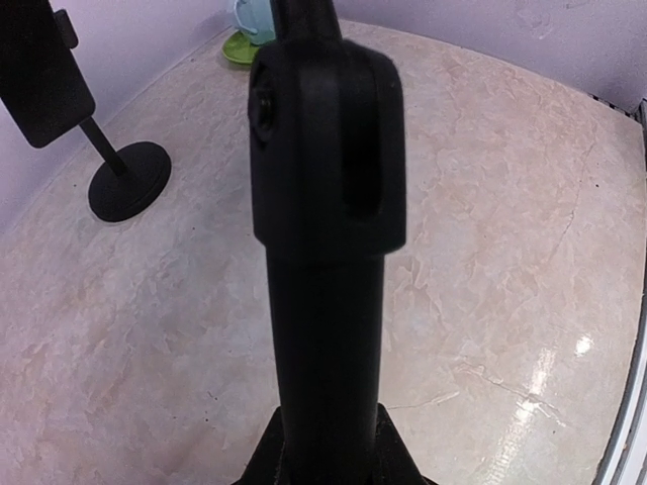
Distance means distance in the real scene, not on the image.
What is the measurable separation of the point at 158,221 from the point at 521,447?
0.384 m

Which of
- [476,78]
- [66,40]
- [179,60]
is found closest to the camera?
[66,40]

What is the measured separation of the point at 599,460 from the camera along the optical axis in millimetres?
180

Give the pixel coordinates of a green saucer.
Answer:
(241,49)

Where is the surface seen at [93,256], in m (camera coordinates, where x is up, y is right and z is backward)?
(-0.014, -0.250, -0.331)

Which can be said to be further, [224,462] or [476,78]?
[476,78]

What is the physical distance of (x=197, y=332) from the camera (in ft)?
0.907

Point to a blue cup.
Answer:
(248, 13)

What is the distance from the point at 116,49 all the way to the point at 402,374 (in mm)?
584

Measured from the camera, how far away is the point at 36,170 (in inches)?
16.05

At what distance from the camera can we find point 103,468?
0.219 metres

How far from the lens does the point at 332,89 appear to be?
0.126 ft

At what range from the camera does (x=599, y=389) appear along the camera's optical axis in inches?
8.22

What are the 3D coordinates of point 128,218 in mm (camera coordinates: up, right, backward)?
(27, -214, -351)

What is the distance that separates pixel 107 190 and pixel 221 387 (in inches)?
10.30

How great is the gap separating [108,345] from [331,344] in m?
0.314

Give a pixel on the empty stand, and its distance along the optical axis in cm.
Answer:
(324, 254), 4.3 cm

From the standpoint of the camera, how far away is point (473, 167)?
1.091 ft

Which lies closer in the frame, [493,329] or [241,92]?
[493,329]

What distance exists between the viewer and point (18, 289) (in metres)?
0.322
